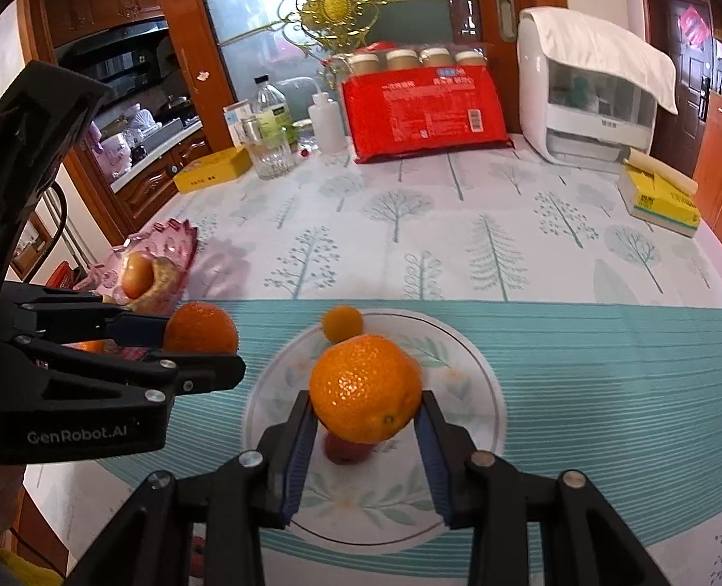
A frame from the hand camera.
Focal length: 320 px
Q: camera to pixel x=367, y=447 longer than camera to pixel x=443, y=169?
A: No
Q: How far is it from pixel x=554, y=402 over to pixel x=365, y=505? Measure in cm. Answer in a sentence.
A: Between pixel x=554, y=402 and pixel x=365, y=505, the distance is 15.6cm.
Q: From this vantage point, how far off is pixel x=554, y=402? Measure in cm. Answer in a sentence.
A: From where the picture was taken, pixel x=554, y=402 is about 19.4cm away.
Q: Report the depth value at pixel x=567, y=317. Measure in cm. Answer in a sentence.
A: Relative to the camera, pixel x=567, y=317 sits at a depth of 24.3cm.
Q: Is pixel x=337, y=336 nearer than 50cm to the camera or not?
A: Yes
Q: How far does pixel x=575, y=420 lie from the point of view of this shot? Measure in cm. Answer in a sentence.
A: From the look of it, pixel x=575, y=420 is 18.0cm from the camera.
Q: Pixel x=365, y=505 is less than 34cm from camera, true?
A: Yes
